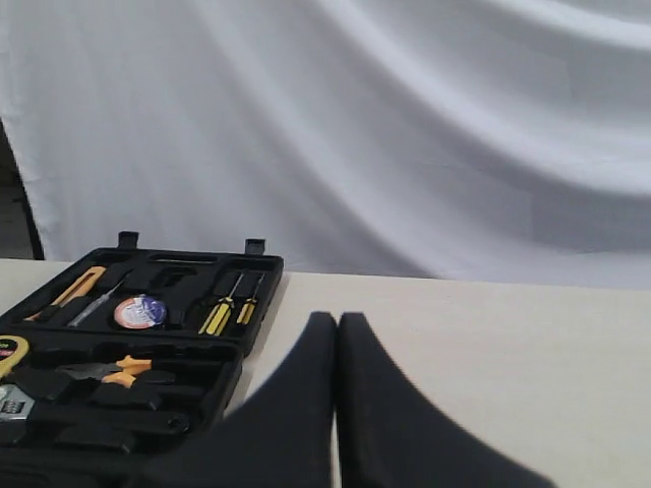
### Can you tell how far pixel (595, 226) is from the camera? Roughly is fine.
1008 mm

### Please determine how far apart the toolbox at (260, 304) and the tape roll at (140, 310) are. Roughly is fine.
131 mm

### Which is at less depth: pixel (395, 436) or pixel (393, 132)?
pixel (395, 436)

### depth from camera for the toolbox at (260, 304)
Roughly is fine.
589 mm

### Hey, which is nearer the camera, the tape roll at (140, 310) or pixel (188, 197)?
the tape roll at (140, 310)

### Is it pixel (421, 461) or pixel (436, 262) that's farther from the camera?
pixel (436, 262)

### Along the viewing direction, how far away is pixel (579, 52)? Roughly is fine.
917 mm

